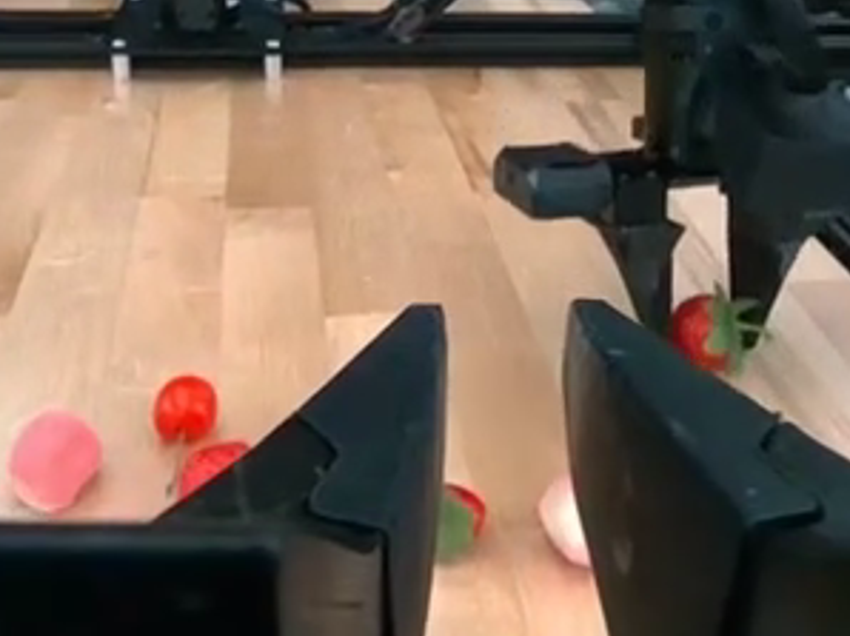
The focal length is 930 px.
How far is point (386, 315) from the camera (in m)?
0.433
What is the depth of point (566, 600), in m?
0.300
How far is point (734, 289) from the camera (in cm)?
43.0
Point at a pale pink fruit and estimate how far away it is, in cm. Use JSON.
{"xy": [58, 452], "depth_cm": 31.5}
